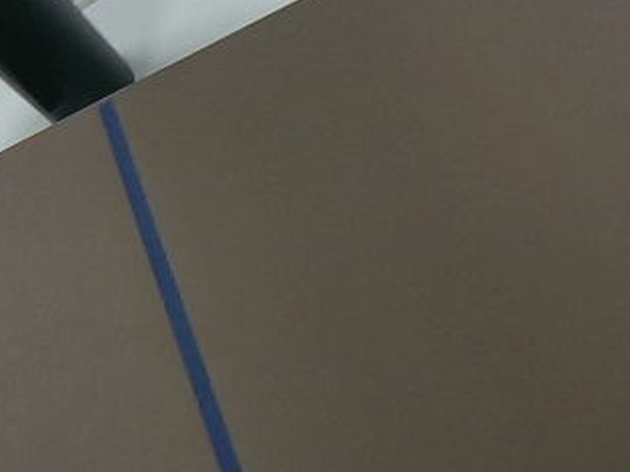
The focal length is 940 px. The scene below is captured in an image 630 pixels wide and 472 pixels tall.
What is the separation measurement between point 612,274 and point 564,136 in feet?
0.256

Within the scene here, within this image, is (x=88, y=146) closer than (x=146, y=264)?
No

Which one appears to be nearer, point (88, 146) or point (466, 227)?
point (466, 227)

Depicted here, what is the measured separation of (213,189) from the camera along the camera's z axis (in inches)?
20.23

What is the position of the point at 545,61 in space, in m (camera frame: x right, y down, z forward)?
(0.121, -0.091, 0.487)

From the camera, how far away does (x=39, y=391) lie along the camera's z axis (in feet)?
1.626

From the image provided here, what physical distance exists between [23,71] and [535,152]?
333 millimetres

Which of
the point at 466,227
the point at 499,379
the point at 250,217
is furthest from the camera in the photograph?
the point at 250,217

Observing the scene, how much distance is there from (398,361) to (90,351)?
0.164m

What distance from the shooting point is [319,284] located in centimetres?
47.4

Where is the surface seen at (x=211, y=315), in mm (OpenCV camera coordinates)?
(-52, 40, 485)

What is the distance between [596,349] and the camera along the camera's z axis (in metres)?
0.419

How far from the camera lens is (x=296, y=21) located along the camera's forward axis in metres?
0.540

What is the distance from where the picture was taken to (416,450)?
42.6 cm

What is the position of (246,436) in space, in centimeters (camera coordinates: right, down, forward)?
(-3.3, 9.6, 45.3)

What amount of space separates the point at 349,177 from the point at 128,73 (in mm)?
241

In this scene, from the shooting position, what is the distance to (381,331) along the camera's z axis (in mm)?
454

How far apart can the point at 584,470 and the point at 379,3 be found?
0.279m

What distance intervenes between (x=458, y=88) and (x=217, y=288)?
0.164 metres

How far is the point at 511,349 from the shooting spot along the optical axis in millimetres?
431

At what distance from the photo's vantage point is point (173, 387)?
475 mm

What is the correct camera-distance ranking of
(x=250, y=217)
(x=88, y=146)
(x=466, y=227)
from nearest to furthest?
(x=466, y=227)
(x=250, y=217)
(x=88, y=146)
